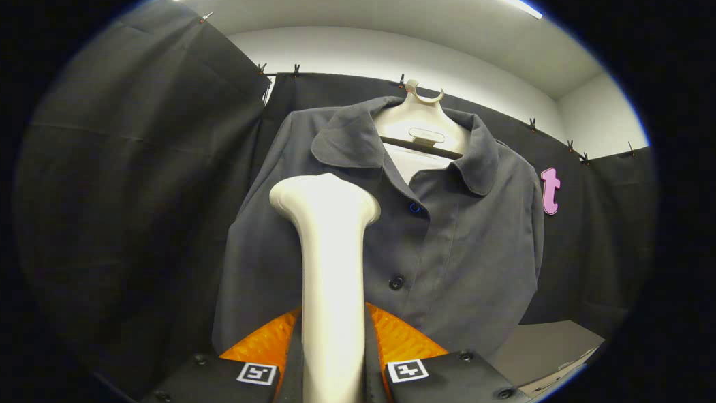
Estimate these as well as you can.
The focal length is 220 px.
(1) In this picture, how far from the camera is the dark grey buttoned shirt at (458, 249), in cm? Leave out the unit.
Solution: 24.2
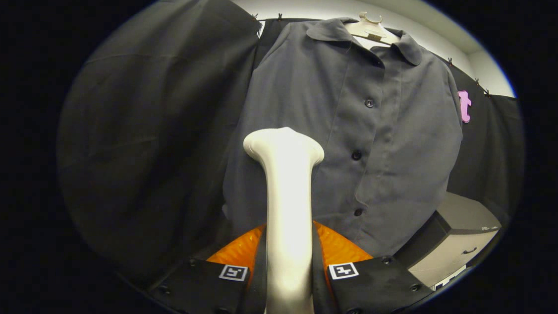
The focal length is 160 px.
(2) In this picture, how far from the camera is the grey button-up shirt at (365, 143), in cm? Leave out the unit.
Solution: 22.4
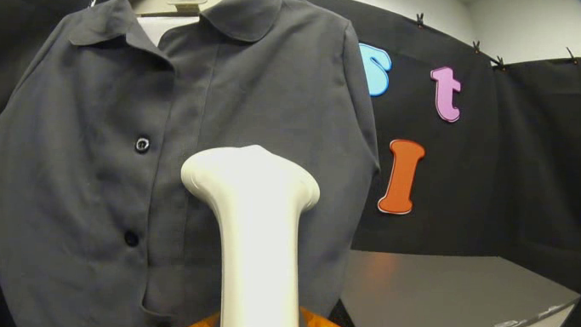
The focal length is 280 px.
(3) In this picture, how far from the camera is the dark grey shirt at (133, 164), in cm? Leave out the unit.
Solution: 23.2
